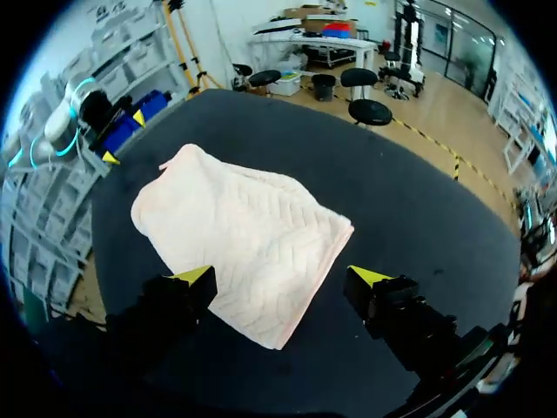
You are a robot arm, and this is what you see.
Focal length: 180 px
<question>Find the real distance, not the image one, between pixel x=380, y=240 and pixel x=332, y=326.
[a] 0.074 m
[b] 0.217 m
[c] 0.127 m
[d] 0.373 m</question>
<answer>c</answer>
<question>How far is it from pixel x=167, y=151 over to pixel x=396, y=119?
[a] 2.946 m
[b] 4.606 m
[c] 1.884 m
[d] 1.205 m</question>
<answer>c</answer>
<question>Distance of pixel x=380, y=240 from the lens?
[a] 0.220 m
[b] 0.099 m
[c] 0.148 m
[d] 0.067 m</question>
<answer>a</answer>
<question>Tell me which of pixel x=167, y=151 and pixel x=332, y=326 is more distant from the lens.
[a] pixel x=332, y=326
[b] pixel x=167, y=151</question>
<answer>b</answer>
